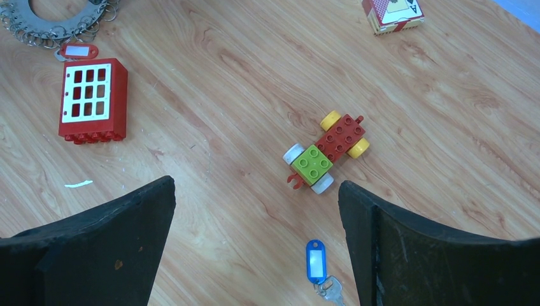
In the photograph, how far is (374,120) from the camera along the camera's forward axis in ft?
1.181

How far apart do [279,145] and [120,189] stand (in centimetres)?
20.4

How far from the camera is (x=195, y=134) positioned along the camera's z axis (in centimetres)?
35.1

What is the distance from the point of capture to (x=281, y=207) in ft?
1.089

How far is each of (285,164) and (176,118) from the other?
0.505 ft

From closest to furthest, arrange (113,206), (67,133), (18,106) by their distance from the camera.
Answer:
1. (113,206)
2. (67,133)
3. (18,106)

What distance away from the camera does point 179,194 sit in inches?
13.13

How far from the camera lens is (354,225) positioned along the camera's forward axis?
11.9 centimetres

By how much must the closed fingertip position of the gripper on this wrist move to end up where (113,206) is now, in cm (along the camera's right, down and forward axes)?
(-5.4, 0.4, -4.3)

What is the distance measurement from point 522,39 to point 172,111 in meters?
0.506

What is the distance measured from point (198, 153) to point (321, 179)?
15.5cm

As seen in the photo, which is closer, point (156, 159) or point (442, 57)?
point (156, 159)

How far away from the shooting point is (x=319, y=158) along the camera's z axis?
0.981 feet

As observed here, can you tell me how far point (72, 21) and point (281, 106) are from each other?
315 millimetres

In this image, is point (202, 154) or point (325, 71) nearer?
point (202, 154)

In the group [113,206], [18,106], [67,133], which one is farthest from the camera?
[18,106]

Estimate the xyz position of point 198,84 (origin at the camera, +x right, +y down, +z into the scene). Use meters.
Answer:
(-0.093, -0.090, 0.367)

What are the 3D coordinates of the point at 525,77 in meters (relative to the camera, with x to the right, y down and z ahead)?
(0.360, -0.103, 0.378)

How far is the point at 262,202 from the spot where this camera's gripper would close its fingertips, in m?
0.189

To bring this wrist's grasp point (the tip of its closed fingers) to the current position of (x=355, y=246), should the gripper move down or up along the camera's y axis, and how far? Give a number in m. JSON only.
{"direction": "down", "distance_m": 0.023}

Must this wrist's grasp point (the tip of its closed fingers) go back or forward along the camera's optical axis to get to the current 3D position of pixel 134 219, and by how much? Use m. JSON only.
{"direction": "back", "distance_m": 0.047}

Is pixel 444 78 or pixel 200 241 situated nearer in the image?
pixel 200 241

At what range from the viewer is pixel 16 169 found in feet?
1.105

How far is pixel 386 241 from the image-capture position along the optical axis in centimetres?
8.7

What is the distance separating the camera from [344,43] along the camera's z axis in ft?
1.264

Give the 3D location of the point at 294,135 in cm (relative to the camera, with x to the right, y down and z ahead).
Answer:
(3.5, -2.0, 35.3)

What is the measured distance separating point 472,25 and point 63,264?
527 mm
